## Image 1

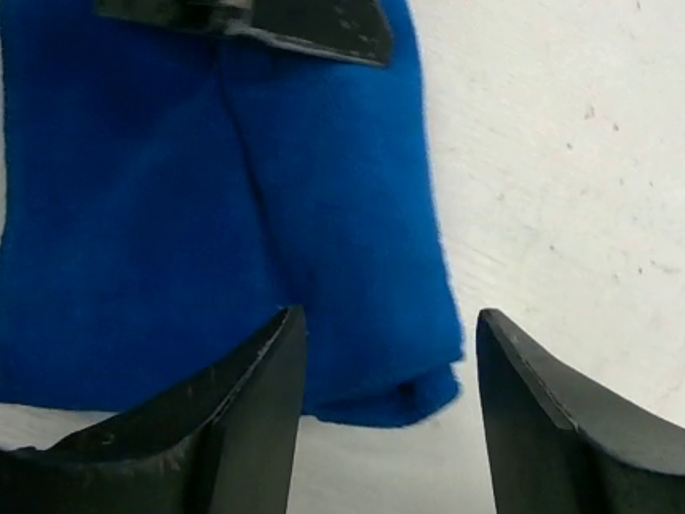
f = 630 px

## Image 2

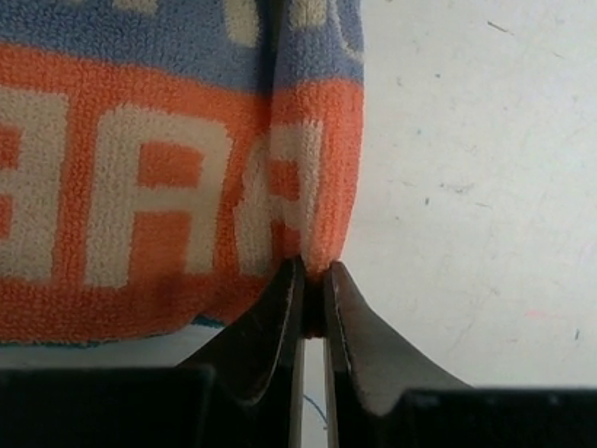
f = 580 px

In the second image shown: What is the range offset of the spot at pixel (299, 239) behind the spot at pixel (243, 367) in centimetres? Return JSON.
{"answer_cm": 6.6}
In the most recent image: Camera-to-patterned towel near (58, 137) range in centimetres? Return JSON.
{"answer_cm": 12.7}
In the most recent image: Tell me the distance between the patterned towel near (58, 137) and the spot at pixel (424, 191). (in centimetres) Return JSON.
{"answer_cm": 12.0}
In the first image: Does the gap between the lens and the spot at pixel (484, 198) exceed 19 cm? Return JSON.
{"answer": true}
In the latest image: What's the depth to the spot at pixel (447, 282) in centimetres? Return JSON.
{"answer_cm": 21.2}
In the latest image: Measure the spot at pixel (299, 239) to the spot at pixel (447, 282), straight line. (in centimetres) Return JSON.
{"answer_cm": 8.8}
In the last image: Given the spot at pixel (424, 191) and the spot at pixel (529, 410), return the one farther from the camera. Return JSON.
{"answer": "spot at pixel (424, 191)"}
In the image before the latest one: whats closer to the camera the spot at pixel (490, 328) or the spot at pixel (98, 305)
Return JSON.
{"answer": "spot at pixel (490, 328)"}
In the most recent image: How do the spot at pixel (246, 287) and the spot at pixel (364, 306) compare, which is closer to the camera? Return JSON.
{"answer": "spot at pixel (364, 306)"}
